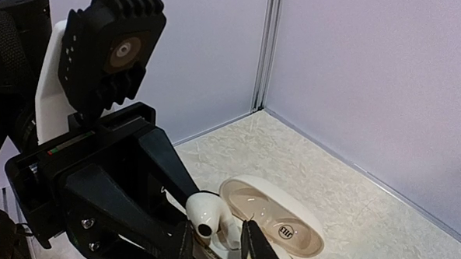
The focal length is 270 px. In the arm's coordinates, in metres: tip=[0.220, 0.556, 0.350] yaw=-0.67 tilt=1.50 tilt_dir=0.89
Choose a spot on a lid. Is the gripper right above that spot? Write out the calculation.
Lid: pixel (285, 221)
Going straight down, the gripper lands at: (216, 234)
Gap right in the image ≈ 0.028 m
Gap up in the image ≈ 0.005 m
Image right, in the arm's axes = (cos(yaw), sin(yaw)) = (cos(-0.67), sin(-0.67)) = (0.784, -0.621)
Image up, in the arm's axes = (-sin(yaw), cos(yaw)) = (0.621, 0.784)
Move = gap right × image right + gap up × image up = 0.028 × (0.784, -0.621) + 0.005 × (0.621, 0.784) = (0.025, -0.013) m
Target = tip + move = (0.220, 0.556) + (0.025, -0.013) = (0.245, 0.543) m
Distance to move = √(0.025² + (-0.013)²) = 0.028 m
Lined up (within 0.02 m)? 0.028 ≥ 0.02, so no
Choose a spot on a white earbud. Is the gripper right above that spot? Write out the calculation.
White earbud: pixel (207, 211)
Going straight down, the gripper lands at: (216, 234)
Gap right in the image ≈ -0.004 m
Gap up in the image ≈ 0.006 m
Image right, in the arm's axes = (cos(yaw), sin(yaw)) = (cos(-0.67), sin(-0.67)) = (0.784, -0.621)
Image up, in the arm's axes = (-sin(yaw), cos(yaw)) = (0.621, 0.784)
Move = gap right × image right + gap up × image up = -0.004 × (0.784, -0.621) + 0.006 × (0.621, 0.784) = (0.001, 0.007) m
Target = tip + move = (0.220, 0.556) + (0.001, 0.007) = (0.221, 0.563) m
Distance to move = √(0.001² + 0.007²) = 0.007 m
Lined up (within 0.02 m)? 0.007 < 0.02, so yes
